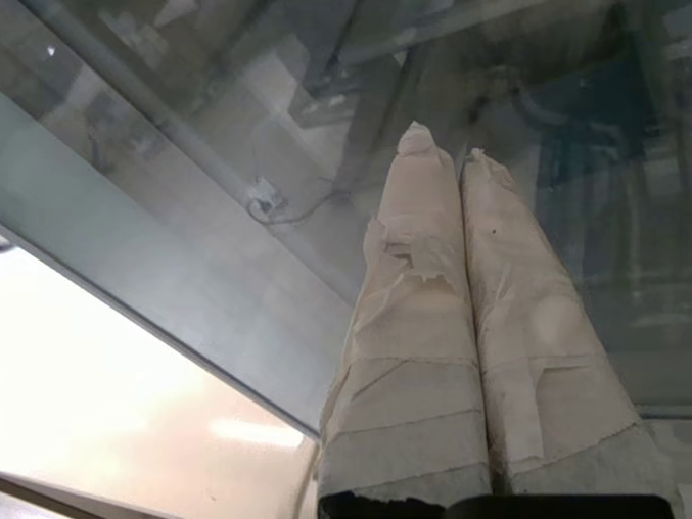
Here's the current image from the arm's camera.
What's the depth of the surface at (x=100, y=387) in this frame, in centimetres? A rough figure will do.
61 cm
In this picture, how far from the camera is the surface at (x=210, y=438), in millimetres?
486 mm
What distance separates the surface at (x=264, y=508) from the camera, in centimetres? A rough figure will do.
42 cm
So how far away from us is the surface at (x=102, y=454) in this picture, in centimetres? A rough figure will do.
55 cm
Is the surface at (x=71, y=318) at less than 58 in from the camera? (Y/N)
Y
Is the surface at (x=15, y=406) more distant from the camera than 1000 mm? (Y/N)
N
